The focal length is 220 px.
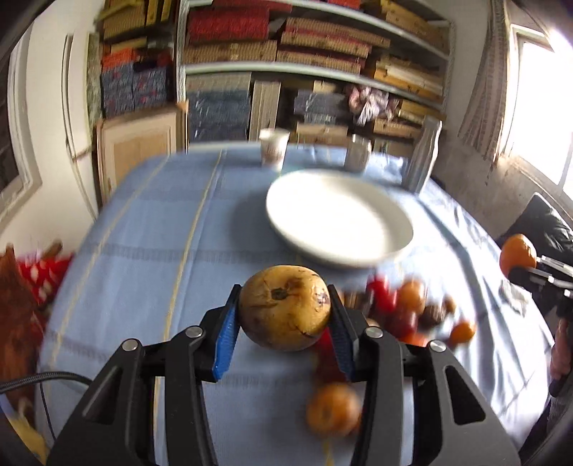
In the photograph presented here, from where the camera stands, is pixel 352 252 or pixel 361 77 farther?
pixel 361 77

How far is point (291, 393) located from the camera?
6.64 inches

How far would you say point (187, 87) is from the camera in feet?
3.283

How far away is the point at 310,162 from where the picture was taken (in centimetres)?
58.0

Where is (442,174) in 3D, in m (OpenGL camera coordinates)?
(1.299, 0.505, -1.407)

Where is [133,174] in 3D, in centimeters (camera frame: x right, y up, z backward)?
(-38.6, 16.1, -45.7)

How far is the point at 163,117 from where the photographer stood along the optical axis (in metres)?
0.997

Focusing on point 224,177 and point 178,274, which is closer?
point 178,274

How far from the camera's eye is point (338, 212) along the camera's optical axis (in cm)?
38.9

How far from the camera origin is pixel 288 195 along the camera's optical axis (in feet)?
1.288

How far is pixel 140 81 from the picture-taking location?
0.909 meters

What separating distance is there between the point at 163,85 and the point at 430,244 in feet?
5.004

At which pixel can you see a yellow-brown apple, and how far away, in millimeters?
(284, 312), 90 millimeters

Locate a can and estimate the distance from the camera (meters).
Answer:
(358, 156), 0.525 meters

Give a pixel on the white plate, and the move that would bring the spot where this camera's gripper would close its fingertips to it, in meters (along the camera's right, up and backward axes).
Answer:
(338, 223), offset (0.093, 0.057, -0.233)

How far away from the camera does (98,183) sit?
105.4 cm

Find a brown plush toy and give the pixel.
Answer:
[17, 308]

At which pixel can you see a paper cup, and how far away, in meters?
[274,149], 0.492 meters

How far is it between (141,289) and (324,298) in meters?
0.243

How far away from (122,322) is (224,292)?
13.5cm

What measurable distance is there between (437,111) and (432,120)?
1339mm

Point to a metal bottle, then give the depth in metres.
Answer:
(424, 161), 0.458 metres

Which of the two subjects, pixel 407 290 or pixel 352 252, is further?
pixel 352 252
